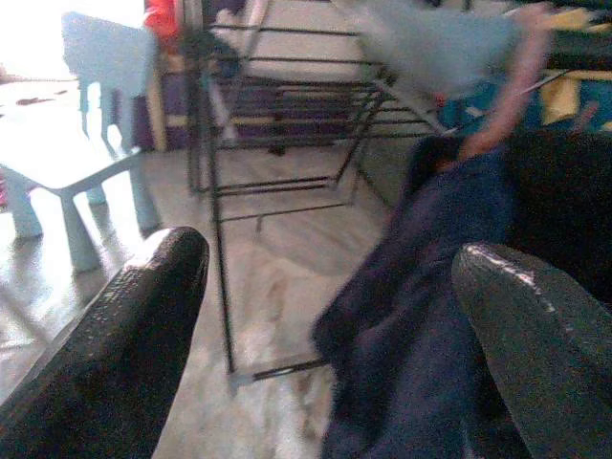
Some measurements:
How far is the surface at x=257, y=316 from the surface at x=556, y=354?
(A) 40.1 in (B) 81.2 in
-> (A) 40.1 in
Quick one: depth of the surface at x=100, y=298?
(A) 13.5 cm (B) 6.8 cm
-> (B) 6.8 cm
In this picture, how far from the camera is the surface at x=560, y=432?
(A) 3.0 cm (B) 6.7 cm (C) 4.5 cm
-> (B) 6.7 cm
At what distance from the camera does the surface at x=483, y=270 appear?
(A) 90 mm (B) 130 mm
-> (A) 90 mm
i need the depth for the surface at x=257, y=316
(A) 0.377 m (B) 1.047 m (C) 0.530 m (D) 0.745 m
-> (B) 1.047 m
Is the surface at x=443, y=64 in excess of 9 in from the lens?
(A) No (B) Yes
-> (A) No
